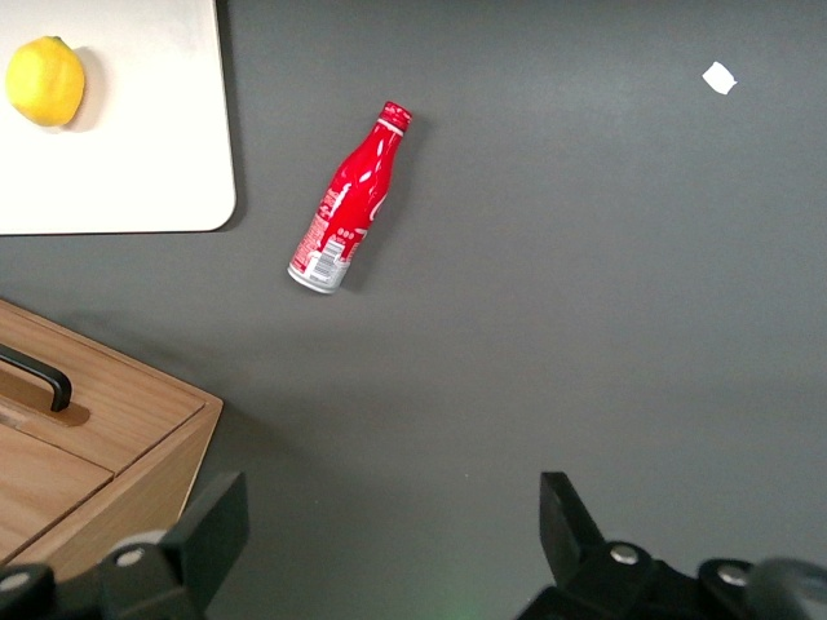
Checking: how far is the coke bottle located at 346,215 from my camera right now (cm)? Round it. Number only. 46
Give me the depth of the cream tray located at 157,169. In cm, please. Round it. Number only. 51
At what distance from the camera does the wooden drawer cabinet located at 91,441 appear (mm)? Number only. 420
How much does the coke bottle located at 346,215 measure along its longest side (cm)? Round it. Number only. 19
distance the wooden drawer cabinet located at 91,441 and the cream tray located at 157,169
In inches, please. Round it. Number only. 11
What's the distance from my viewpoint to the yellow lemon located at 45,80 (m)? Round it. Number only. 0.45
